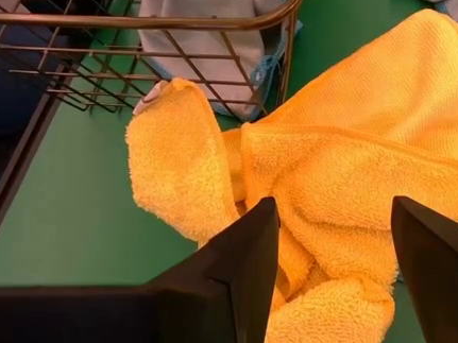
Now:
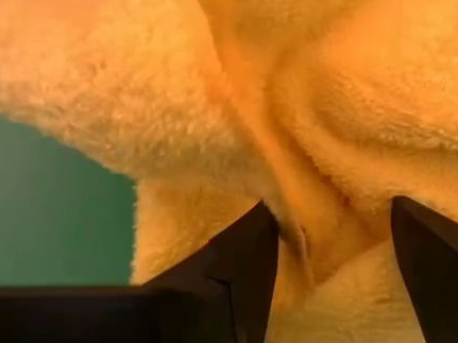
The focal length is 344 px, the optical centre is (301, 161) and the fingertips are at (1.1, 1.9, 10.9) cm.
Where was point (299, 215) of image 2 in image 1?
[284, 264]
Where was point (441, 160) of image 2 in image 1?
[360, 233]
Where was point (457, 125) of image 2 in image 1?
[360, 214]
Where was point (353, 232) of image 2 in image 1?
[317, 276]
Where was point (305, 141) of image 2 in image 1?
[288, 222]
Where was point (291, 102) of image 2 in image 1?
[281, 202]
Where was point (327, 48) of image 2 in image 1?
[298, 175]
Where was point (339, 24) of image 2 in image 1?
[303, 164]
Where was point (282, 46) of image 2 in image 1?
[276, 174]
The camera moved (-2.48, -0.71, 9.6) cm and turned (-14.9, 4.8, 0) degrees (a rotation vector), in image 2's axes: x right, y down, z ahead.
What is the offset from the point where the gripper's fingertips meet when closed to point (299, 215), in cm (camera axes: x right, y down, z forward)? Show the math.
Match in image 1: (284, 264)
Lens distortion: small
Without the rotation = (284, 264) rotated by (14.9, -4.8, 0) degrees = (256, 172)
Disparity in x = 256 − 299 = -43 px
Pixels from centre = 256 − 301 = -45 px
Depth = (focal length × move right − pixels from centre × move ahead) ÷ disparity = (344 × (-2.48) − (-45) × 9.6) ÷ (-43) = (-853.12 − (-432)) ÷ (-43) = -421.12 ÷ (-43) = 9.8 cm
Right of the camera = (x − centre x) × depth ÷ focal length = (299 − 301) × 9.8 ÷ 344 = -0.1 cm
Down from the camera = (y − centre y) × depth ÷ focal length = (215 − 161) × 9.8 ÷ 344 = 1.5 cm
Offset = (right, down, depth) − fingertips = (-0.1, 1.5, 9.8) − (1.1, 1.9, 10.9) = (-1.2, -0.4, -1.1) cm
Between the fingers? yes
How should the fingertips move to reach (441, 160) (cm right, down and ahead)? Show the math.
Match in image 1: (360, 233)
Lens distortion: small
Without the rotation = (360, 233) rotated by (14.9, -4.8, 0) degrees = (330, 142)
Disparity in x = 330 − 441 = -111 px
Pixels from centre = 330 − 301 = 29 px
Depth = (focal length × move right − pixels from centre × move ahead) ÷ disparity = (344 × (-2.48) − 29 × 9.6) ÷ (-111) = (-853.12 − 278.4) ÷ (-111) = -1131.52 ÷ (-111) = 10.2 cm
Right of the camera = (x − centre x) × depth ÷ focal length = (441 − 301) × 10.2 ÷ 344 = 4.2 cm
Down from the camera = (y − centre y) × depth ÷ focal length = (160 − 161) × 10.2 ÷ 344 = 0.0 cm
Offset = (right, down, depth) − fingertips = (4.2, 0.0, 10.2) − (1.1, 1.9, 10.9) = (3.1, -1.9, -0.7) cm
Between the fingers? no
